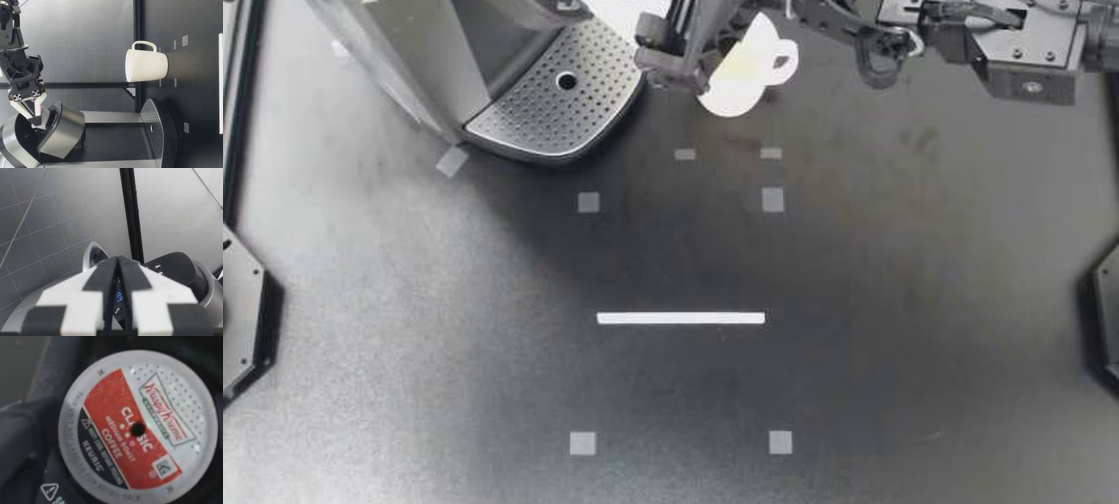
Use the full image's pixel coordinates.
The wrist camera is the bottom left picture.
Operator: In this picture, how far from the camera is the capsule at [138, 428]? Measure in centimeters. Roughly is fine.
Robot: Close to 12cm.
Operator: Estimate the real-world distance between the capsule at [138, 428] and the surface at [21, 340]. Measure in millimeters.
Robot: It comes to 160mm.
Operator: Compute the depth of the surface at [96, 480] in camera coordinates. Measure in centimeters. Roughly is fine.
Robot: Maybe 12cm.
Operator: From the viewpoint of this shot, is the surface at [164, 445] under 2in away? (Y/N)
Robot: N
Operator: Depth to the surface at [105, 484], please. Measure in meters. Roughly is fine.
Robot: 0.12m from the camera.
